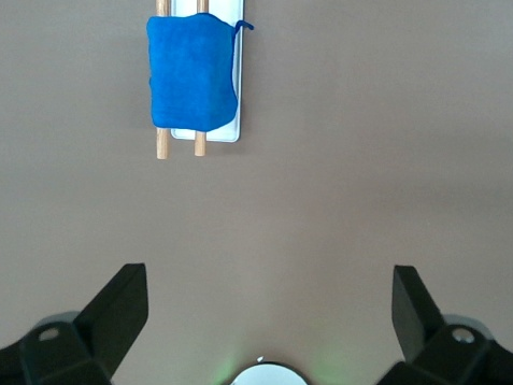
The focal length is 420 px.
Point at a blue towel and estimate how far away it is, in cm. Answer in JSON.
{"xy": [190, 47], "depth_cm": 50.9}
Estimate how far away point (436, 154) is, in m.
0.626
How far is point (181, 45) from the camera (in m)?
0.504
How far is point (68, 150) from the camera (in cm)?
67.2
